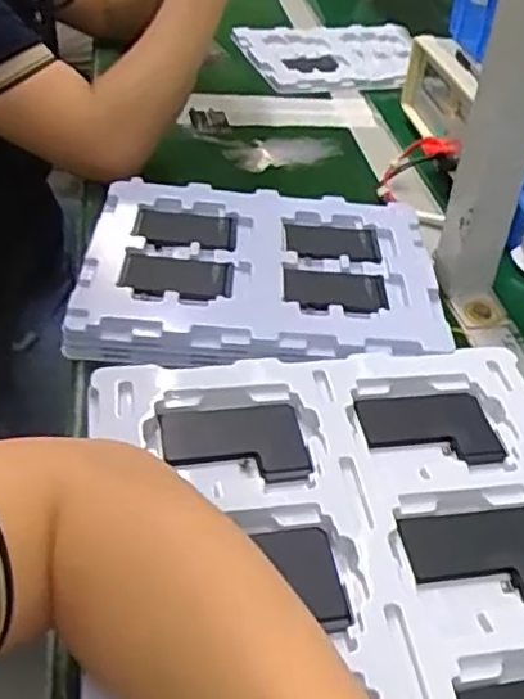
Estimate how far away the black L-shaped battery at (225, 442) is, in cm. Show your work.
Endpoints: (161, 449), (303, 441)
True span ≈ 8.2 cm
Span in the image = √((303 − 161)² + (449 − 441)²) = 142 px
Focal length ≈ 750 px
Distance = focal length × true span / span in the image = 750 × 8.2 / 142 = 43.3 cm
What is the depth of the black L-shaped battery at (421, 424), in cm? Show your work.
Endpoints: (363, 432), (496, 433)
True span ≈ 8.2 cm
Span in the image = √((496 − 363)² + (433 − 432)²) = 133 px
Distance = focal length × true span / span in the image = 750 × 8.2 / 133 = 46.2 cm
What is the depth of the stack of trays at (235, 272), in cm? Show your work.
Endpoints: (67, 309), (451, 331)
True span ≈ 31.1 cm
Span in the image = √((451 − 67)² + (331 − 309)²) = 385 px
Distance = focal length × true span / span in the image = 750 × 31.1 / 385 = 60.6 cm
